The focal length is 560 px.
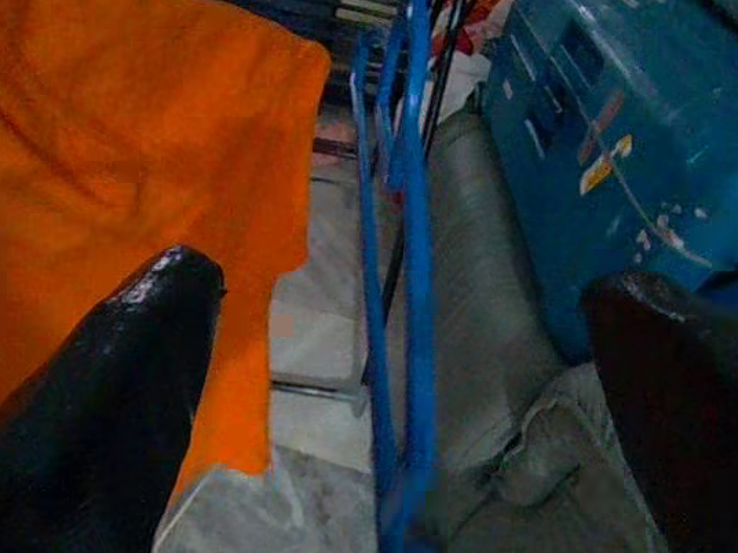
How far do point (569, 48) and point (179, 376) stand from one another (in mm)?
643

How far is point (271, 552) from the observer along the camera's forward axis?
76.4 centimetres

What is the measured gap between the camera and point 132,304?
0.075 meters

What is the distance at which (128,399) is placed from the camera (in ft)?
0.212

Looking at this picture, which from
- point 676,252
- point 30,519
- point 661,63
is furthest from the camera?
point 661,63

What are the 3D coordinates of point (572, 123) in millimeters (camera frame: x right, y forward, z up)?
(208, 568, 157)

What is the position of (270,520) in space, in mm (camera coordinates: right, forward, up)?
(-139, 792, -347)

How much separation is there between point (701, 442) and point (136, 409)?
69mm

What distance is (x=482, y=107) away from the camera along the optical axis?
864 mm

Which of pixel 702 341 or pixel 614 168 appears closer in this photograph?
pixel 702 341

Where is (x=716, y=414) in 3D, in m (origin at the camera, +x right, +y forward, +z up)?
(0.042, 0.067, -0.017)

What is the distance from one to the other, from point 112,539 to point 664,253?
434 mm

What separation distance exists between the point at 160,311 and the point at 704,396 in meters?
0.071

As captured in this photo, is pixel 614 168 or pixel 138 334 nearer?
pixel 138 334

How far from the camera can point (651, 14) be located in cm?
57.4

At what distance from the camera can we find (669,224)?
0.411 meters

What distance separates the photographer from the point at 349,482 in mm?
851

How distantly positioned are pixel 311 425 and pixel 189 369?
2.786ft

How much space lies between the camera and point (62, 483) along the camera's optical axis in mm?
56

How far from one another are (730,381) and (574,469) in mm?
432

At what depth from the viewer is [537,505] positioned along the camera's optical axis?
0.521 metres

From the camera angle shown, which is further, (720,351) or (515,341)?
(515,341)

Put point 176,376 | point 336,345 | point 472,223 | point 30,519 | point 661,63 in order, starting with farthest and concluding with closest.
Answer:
point 336,345 > point 472,223 > point 661,63 > point 176,376 > point 30,519
